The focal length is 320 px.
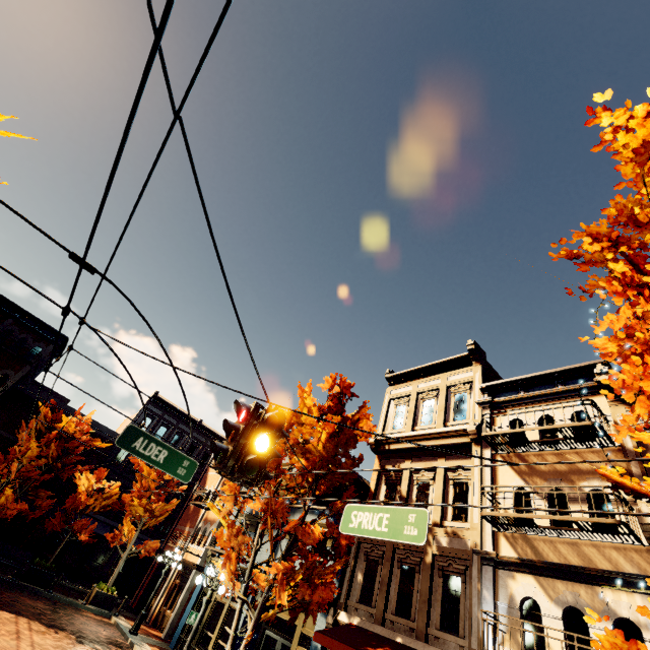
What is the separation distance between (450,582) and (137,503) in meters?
18.2

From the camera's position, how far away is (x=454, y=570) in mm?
10078

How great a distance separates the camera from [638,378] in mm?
5250

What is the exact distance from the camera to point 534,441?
10.4 meters

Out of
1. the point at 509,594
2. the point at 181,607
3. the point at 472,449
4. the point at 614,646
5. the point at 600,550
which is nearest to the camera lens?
the point at 614,646

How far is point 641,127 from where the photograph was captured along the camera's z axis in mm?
4461

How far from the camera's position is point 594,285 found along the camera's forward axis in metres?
6.18

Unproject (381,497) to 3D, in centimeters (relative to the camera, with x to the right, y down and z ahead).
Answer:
(247, 754, 1423)

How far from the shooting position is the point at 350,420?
13133 mm

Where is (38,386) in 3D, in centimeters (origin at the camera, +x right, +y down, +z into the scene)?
(-2517, 539, 2852)

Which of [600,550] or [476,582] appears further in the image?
[476,582]

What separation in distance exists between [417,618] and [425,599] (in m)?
0.52

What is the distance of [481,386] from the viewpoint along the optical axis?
13.4 metres

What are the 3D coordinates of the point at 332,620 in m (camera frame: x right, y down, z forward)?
(0.26, 10.23, 11.27)

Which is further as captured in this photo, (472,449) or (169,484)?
(169,484)

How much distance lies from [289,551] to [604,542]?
29.8 ft

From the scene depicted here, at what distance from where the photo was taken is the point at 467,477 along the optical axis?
12008 millimetres

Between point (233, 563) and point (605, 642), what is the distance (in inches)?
370

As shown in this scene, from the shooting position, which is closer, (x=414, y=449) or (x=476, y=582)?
(x=476, y=582)

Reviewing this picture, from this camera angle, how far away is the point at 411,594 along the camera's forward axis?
10555 millimetres

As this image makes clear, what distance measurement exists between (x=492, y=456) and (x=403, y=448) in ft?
12.5

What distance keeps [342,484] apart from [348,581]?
3.27m

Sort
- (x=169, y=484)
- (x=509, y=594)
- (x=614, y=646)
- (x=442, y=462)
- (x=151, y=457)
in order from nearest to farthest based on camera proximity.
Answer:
(x=614, y=646) < (x=151, y=457) < (x=509, y=594) < (x=442, y=462) < (x=169, y=484)
